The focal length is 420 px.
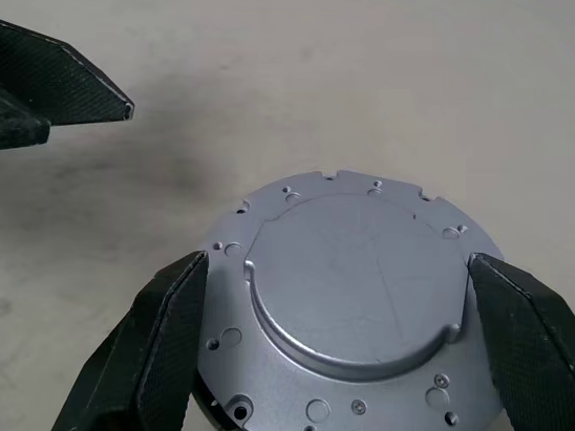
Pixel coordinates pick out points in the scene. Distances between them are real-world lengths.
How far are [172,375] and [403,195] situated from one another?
81mm

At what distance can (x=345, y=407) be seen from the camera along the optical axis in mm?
83

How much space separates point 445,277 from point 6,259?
15.0 cm

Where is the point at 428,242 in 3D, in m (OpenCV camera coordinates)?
(0.036, 0.007, 0.106)

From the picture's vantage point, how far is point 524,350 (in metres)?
0.076

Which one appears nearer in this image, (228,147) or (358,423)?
(358,423)

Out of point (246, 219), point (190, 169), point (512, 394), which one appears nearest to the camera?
point (512, 394)

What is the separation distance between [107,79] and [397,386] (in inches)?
4.82

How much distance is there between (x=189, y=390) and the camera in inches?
3.17

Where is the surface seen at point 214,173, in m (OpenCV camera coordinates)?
(-0.032, -0.018, 0.180)

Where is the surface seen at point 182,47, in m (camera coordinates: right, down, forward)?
(-0.066, -0.106, 0.257)

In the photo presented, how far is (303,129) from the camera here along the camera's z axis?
0.198 meters

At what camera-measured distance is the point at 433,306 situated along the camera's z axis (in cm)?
9.4

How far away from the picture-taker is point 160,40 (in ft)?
0.870

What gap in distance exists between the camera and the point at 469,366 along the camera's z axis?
0.089 meters

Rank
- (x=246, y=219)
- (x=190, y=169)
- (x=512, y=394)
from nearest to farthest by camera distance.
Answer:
1. (x=512, y=394)
2. (x=246, y=219)
3. (x=190, y=169)

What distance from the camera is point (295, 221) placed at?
0.110 meters

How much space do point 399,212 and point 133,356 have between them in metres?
0.075

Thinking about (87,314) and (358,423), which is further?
(87,314)

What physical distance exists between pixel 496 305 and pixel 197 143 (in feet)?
0.482

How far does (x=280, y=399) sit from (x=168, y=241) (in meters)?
0.087

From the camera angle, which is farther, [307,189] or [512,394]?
[307,189]

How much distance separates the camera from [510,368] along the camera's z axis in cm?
7.9
